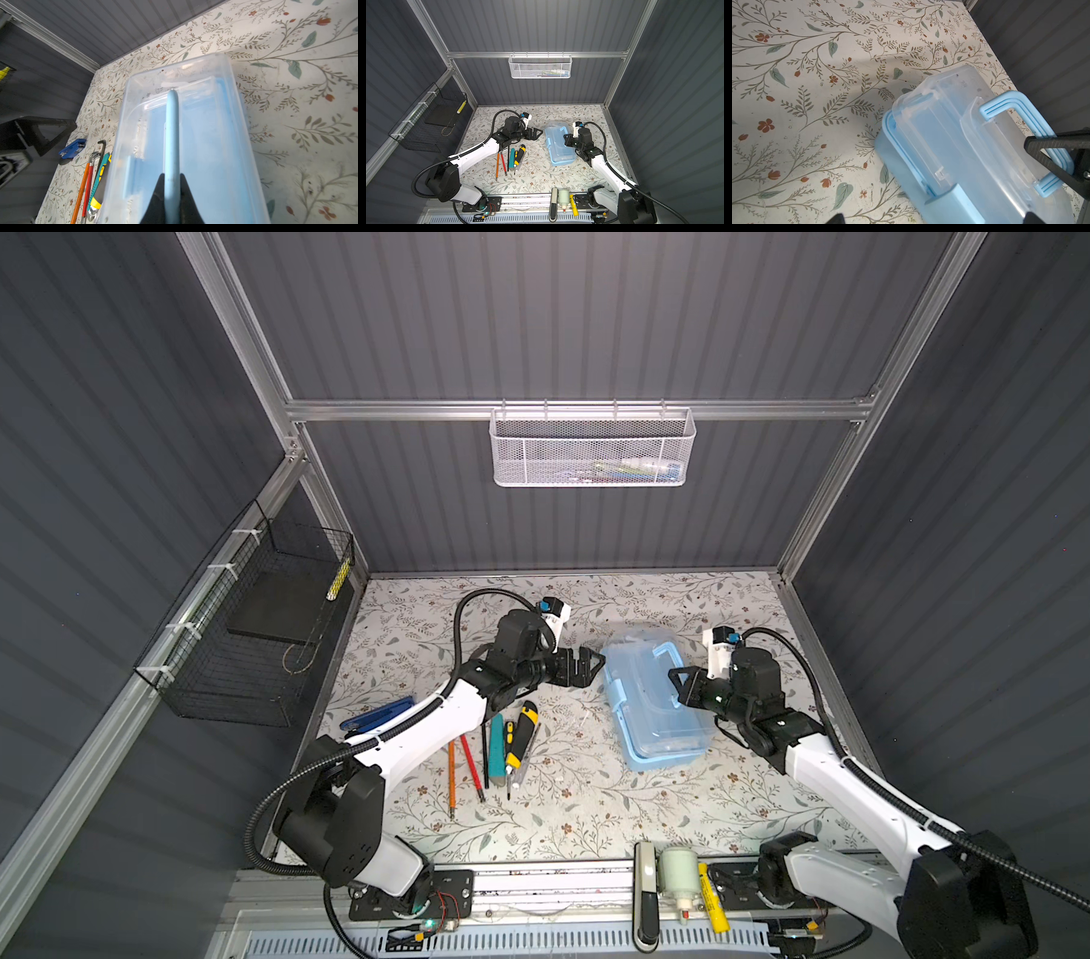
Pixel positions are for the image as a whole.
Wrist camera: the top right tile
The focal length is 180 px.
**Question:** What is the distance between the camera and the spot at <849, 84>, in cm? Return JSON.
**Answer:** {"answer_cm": 32.4}

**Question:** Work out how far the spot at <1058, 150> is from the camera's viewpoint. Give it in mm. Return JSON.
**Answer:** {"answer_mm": 186}

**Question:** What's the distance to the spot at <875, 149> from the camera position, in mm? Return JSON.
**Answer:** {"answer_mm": 285}

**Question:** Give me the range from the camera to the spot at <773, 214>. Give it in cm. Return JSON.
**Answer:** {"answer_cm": 21.9}

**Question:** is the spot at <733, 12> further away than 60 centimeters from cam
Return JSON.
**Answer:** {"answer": false}

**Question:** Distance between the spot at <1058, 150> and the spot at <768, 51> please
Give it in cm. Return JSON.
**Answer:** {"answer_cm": 41.2}

